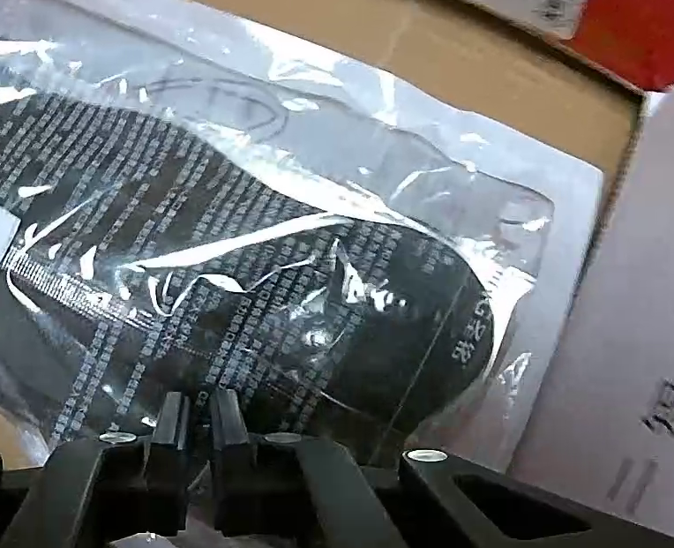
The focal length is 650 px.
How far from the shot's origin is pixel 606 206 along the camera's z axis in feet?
0.638

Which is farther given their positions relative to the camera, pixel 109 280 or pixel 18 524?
pixel 109 280

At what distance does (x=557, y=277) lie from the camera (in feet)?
0.557

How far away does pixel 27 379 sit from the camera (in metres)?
0.158

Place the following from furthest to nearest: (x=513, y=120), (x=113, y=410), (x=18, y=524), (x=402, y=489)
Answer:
1. (x=513, y=120)
2. (x=113, y=410)
3. (x=402, y=489)
4. (x=18, y=524)

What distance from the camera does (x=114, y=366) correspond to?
6.18 inches

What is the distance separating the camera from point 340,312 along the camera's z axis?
0.160 m

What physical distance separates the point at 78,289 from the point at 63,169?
3.3 cm

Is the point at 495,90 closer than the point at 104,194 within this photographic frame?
No

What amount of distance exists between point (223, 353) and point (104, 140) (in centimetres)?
6.4

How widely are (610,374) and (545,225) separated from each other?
0.043m

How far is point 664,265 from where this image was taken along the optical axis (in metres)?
0.153

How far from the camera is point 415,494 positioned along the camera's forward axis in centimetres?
8.8

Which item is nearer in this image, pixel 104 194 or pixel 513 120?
pixel 104 194

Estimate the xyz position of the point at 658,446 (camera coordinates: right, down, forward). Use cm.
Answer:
(6.9, 3.6, 12.4)

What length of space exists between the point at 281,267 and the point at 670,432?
0.325ft

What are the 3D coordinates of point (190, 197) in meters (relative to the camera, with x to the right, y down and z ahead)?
(-0.036, -0.019, 0.162)

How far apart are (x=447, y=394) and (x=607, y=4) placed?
0.377ft

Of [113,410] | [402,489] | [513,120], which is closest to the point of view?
[402,489]

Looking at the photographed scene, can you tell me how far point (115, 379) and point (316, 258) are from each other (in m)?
0.058

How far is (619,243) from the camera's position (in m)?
0.177

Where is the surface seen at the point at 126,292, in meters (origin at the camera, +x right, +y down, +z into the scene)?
(-0.052, 0.005, 0.159)

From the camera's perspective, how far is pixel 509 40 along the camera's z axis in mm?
204
